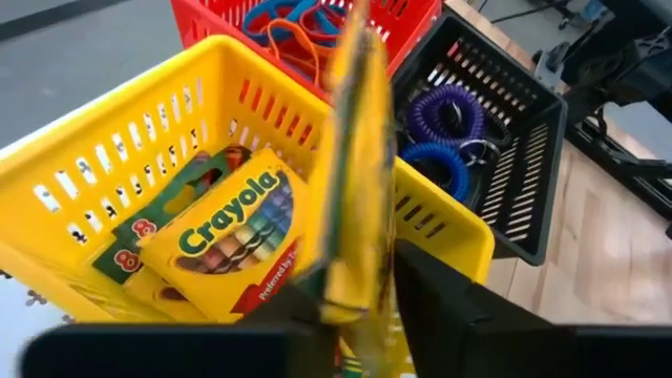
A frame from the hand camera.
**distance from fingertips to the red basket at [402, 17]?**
20.8 cm

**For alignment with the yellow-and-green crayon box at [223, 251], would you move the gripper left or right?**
left

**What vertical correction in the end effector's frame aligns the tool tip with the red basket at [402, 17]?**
up: 9.2 cm

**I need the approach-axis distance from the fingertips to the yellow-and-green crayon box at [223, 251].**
2.8 cm

